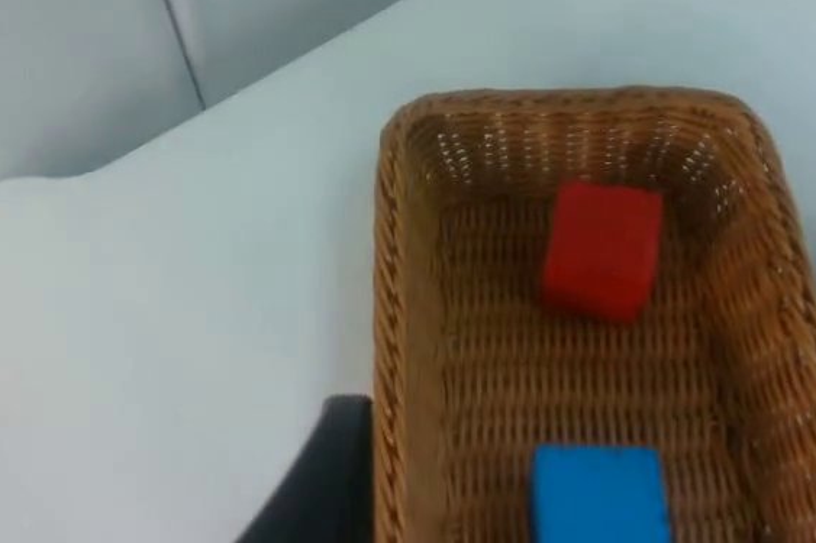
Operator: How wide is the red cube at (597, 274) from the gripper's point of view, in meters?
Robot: roughly 0.048 m
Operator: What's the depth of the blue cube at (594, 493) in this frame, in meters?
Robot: roughly 0.353 m
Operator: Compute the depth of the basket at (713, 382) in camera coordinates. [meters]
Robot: roughly 0.430 m
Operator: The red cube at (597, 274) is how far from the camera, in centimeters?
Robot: roughly 40.8 cm
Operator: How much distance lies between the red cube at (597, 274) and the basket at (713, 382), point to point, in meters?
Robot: roughly 0.084 m
